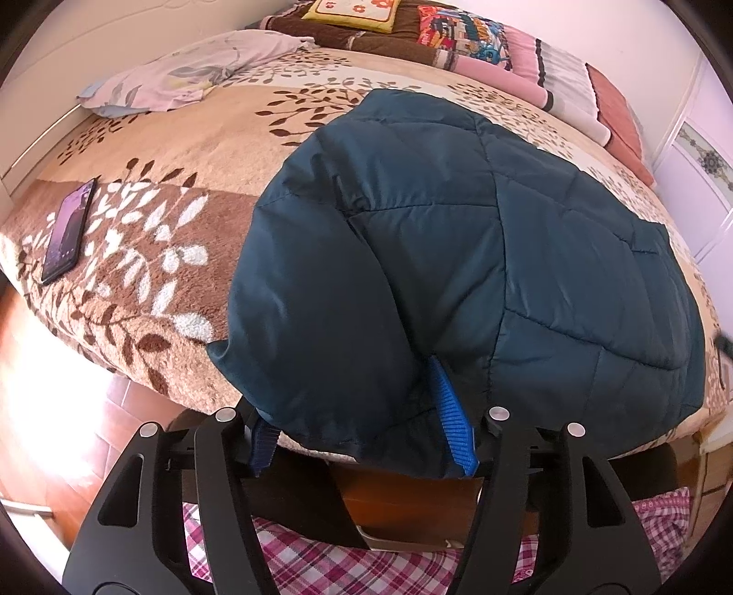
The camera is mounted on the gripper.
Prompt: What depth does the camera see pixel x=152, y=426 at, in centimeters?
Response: 6.1cm

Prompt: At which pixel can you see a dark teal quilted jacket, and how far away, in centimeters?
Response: x=435, y=238, 12.2cm

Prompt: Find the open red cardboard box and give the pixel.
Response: not in view

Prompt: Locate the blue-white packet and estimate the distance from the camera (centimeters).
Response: no blue-white packet visible

